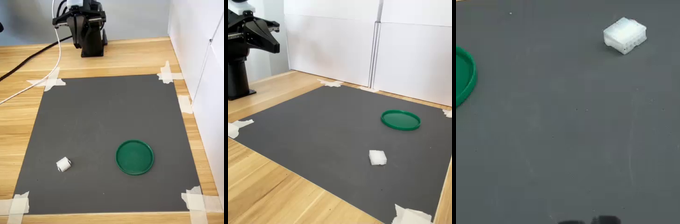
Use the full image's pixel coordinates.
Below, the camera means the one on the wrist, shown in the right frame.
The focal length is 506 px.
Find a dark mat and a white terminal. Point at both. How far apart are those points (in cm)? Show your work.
Dark mat: at (548, 160), depth: about 33.1 cm
White terminal: at (626, 34), depth: about 38.7 cm
Offset in the image plane: about 10.8 cm
Depth offset = 38.7 - 33.1 = 5.6 cm
Distance = sqrt(offset in the image plane^2 + depth offset^2) = sqrt(10.8^2 + 5.6^2) = 12.2 cm
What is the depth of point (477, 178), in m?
0.33
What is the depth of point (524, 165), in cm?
33.2
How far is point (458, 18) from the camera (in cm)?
46.2
